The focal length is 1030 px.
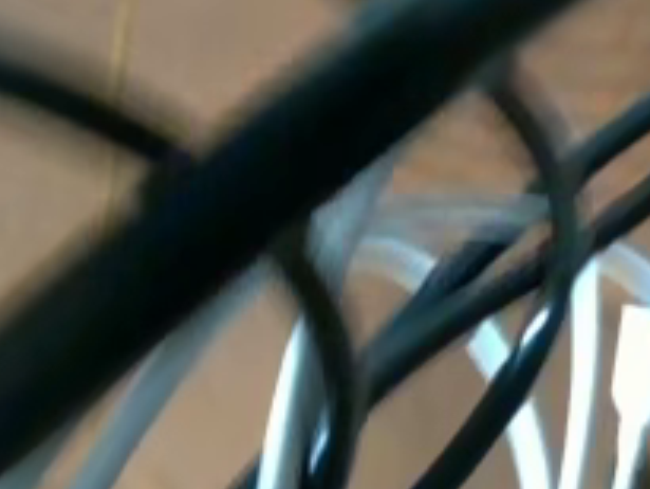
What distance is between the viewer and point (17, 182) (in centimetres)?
83.7

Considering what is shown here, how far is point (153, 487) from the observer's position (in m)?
0.72

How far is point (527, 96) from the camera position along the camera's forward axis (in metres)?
0.34

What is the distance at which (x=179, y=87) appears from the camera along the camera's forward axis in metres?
0.71

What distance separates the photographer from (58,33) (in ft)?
2.74

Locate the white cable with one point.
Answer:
(578, 411)

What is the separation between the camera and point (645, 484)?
281mm

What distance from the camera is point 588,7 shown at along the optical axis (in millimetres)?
314

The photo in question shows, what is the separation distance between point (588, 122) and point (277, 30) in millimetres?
274

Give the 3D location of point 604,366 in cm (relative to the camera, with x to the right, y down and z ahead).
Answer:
(8.3, 3.7, 29.9)

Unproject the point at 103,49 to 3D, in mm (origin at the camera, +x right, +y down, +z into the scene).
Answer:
(-160, -148, 847)

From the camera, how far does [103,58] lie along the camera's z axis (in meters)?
0.85
